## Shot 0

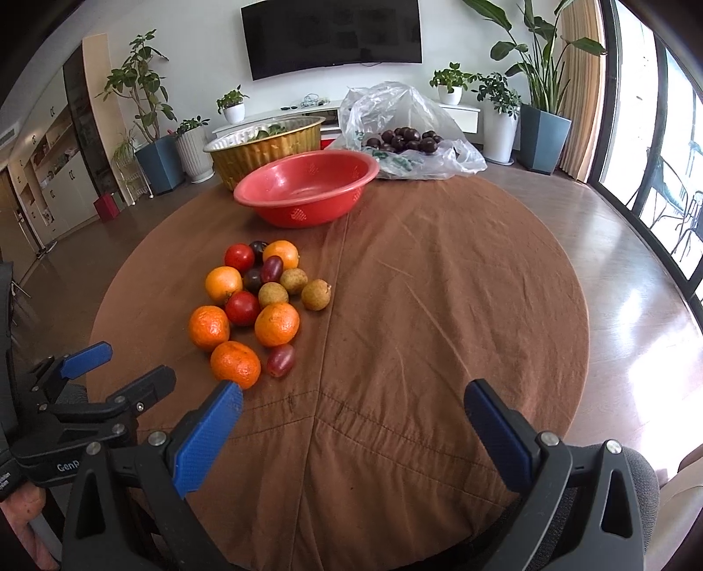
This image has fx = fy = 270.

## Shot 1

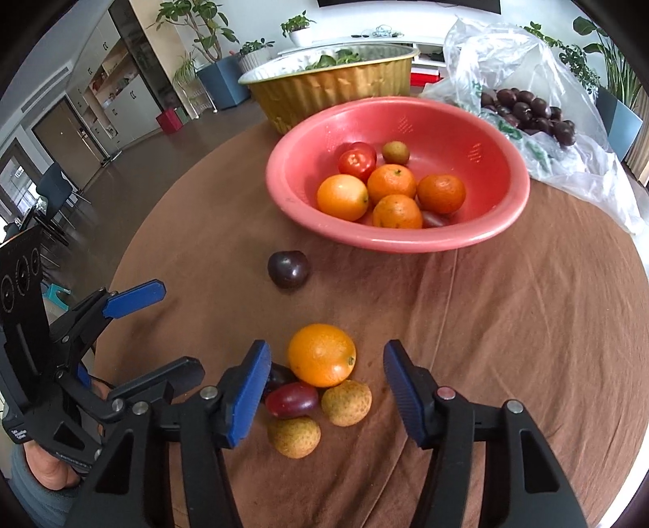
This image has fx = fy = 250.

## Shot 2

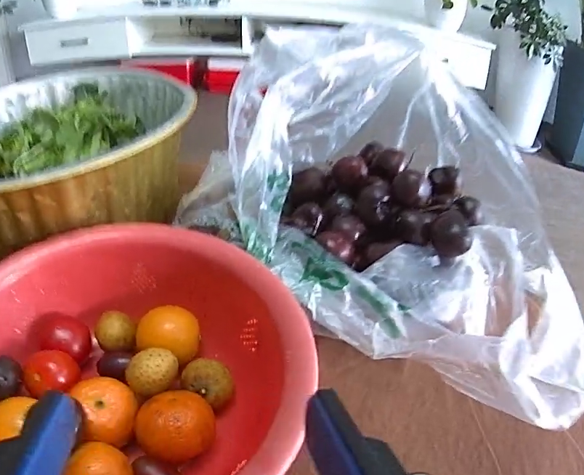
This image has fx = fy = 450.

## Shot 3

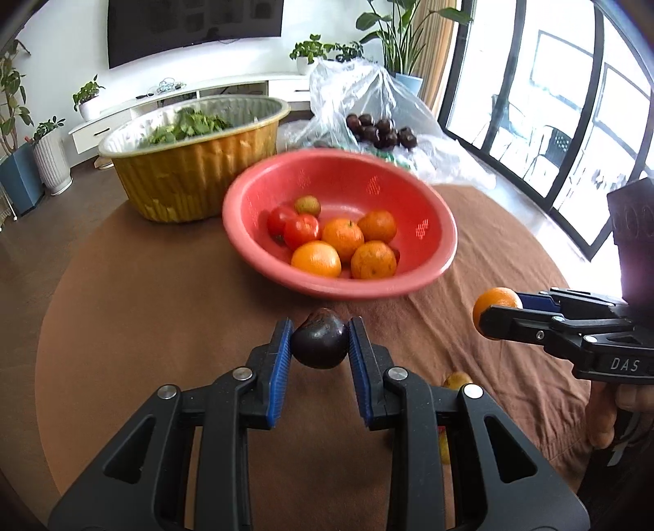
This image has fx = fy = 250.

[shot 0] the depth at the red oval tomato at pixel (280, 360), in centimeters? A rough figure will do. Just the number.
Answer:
19
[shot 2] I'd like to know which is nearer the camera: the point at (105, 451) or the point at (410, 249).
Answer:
point at (105, 451)
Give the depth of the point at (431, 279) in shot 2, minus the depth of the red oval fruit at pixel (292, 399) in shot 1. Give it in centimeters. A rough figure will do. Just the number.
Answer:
16
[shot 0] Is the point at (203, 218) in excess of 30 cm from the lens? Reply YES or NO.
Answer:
YES
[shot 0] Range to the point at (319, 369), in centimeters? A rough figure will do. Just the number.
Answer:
20
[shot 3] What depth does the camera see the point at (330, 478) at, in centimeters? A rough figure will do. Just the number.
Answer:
11
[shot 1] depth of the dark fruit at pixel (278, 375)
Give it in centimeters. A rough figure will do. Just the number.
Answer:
13
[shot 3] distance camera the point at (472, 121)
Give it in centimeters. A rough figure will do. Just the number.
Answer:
189
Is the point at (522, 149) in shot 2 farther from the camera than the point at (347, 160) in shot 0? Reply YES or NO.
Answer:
YES
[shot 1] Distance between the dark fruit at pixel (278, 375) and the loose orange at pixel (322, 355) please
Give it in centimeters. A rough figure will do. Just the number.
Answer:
3
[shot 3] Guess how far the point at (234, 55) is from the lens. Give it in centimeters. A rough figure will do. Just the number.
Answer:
139
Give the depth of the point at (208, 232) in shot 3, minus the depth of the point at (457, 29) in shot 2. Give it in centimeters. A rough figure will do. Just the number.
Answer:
-145
